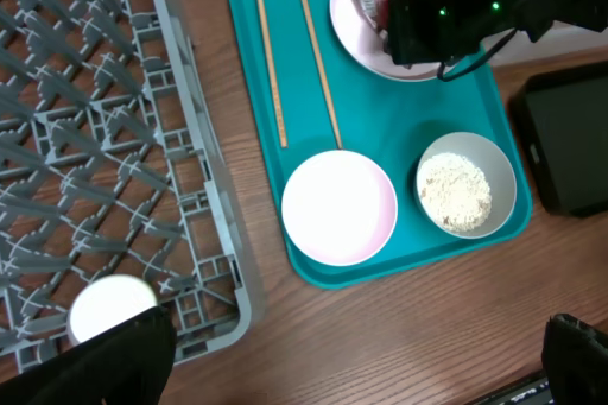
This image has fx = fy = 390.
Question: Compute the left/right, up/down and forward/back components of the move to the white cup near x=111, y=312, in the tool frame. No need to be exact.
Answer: Left: 19 centimetres, then down: 14 centimetres, then forward: 15 centimetres

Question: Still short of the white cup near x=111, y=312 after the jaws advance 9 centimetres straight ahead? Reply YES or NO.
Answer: YES

